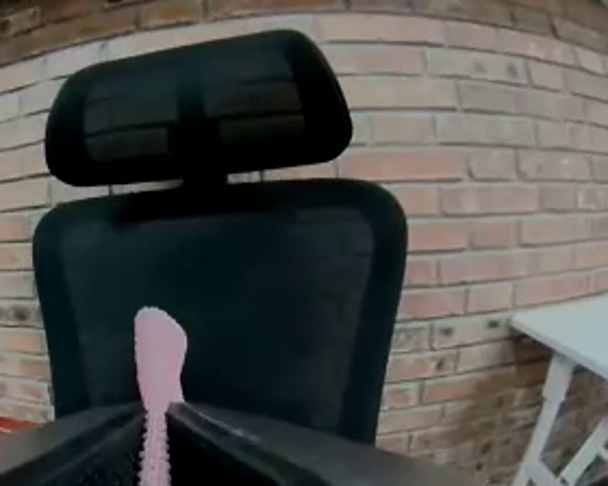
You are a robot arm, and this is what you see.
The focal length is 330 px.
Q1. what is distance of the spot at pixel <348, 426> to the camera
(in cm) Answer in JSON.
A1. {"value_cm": 46.5}

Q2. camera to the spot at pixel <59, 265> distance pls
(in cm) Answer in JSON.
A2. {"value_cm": 40.9}

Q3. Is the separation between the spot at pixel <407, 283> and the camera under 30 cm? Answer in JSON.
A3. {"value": false}

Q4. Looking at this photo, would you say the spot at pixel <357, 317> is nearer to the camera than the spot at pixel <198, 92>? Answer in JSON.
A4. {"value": false}

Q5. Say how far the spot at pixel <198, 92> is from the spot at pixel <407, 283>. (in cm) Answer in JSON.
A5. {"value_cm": 48.6}

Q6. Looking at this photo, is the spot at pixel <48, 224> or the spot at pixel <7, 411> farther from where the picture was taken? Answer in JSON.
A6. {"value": "spot at pixel <7, 411>"}

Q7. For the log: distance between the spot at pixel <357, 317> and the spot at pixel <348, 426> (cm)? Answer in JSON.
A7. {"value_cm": 15.4}

